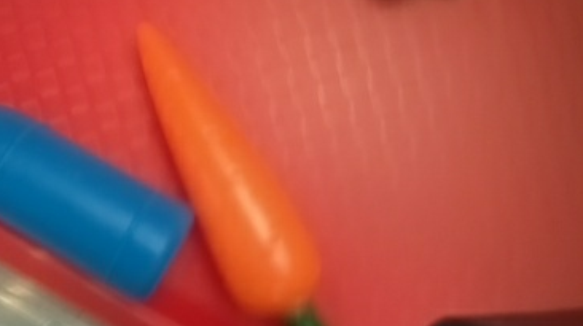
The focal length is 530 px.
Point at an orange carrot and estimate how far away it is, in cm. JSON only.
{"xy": [262, 242], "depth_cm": 14.5}
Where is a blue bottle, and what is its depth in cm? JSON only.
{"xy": [27, 175], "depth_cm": 14.2}
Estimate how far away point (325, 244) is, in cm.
17.2
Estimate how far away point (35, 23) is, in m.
0.170
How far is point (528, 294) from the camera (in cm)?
17.3
